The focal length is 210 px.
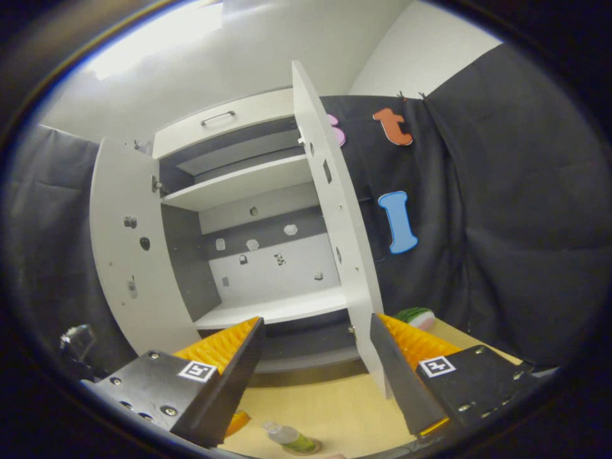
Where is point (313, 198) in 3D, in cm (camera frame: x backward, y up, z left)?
(-76.2, 13.3, -2.7)

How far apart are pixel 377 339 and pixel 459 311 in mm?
1212

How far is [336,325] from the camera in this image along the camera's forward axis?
783 millimetres

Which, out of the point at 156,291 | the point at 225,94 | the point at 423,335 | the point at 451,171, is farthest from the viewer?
the point at 225,94

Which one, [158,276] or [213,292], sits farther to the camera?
[213,292]

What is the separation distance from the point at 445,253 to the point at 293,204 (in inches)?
31.47

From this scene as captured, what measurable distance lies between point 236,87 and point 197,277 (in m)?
1.91

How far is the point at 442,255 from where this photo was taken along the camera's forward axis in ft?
2.81

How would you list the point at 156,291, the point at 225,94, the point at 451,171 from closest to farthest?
the point at 156,291
the point at 451,171
the point at 225,94

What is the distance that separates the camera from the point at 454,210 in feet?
2.76

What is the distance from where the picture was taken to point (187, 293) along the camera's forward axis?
1.755ft

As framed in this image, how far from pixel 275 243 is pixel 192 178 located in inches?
18.98

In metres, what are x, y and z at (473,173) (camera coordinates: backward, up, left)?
(-0.722, 0.324, -0.827)

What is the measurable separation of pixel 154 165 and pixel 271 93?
0.45m

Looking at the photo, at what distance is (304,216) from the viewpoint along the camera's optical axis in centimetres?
76.2

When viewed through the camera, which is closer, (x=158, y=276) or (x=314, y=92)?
(x=314, y=92)

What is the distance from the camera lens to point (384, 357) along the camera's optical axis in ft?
0.33

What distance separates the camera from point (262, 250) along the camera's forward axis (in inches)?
30.03

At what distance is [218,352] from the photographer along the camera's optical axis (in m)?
0.09

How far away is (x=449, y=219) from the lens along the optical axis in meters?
0.85

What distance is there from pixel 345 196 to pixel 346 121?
0.84 meters

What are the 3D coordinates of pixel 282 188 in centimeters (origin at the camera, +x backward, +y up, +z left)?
(-75.3, 17.6, 9.1)
